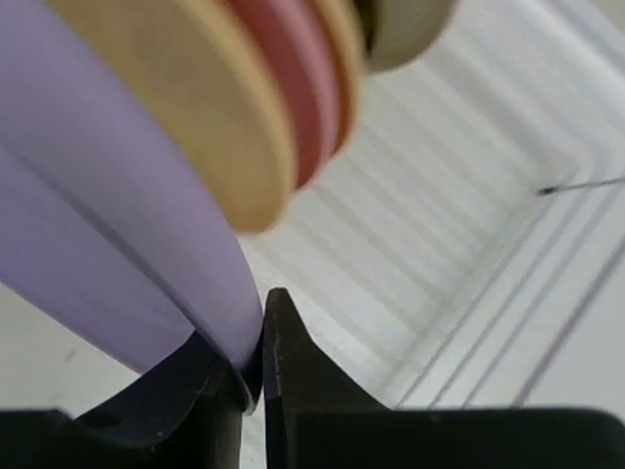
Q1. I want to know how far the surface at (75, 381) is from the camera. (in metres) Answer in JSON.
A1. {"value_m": 0.379}

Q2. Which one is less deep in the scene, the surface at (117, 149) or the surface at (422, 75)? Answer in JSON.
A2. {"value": "surface at (117, 149)"}

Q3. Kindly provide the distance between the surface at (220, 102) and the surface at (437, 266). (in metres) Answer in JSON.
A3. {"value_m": 0.250}

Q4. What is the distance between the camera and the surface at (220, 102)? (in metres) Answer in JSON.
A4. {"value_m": 0.255}

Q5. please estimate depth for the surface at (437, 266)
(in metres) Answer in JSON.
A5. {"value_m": 0.451}

